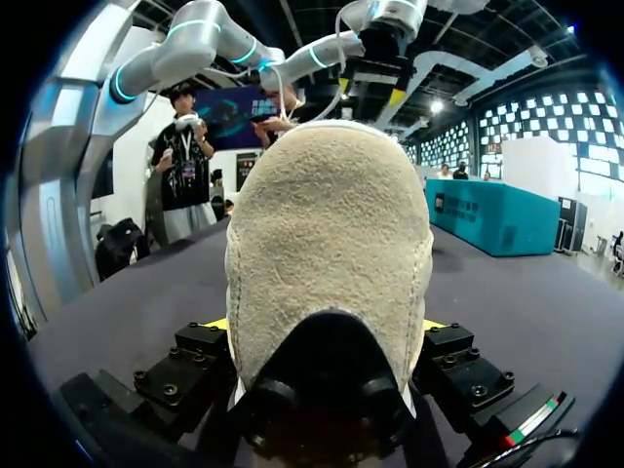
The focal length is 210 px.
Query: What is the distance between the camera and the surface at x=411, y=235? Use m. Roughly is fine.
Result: Looks like 0.06 meters.
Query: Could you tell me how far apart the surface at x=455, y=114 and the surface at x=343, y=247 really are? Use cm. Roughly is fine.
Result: Roughly 674 centimeters in a straight line.
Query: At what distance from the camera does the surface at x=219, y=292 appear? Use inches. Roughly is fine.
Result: I'd say 8 inches.
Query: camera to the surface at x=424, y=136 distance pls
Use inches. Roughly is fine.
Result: I'd estimate 225 inches.
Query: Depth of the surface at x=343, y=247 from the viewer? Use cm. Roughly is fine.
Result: It's roughly 6 centimeters from the lens.
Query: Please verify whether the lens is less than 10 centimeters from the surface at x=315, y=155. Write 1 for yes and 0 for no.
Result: 1
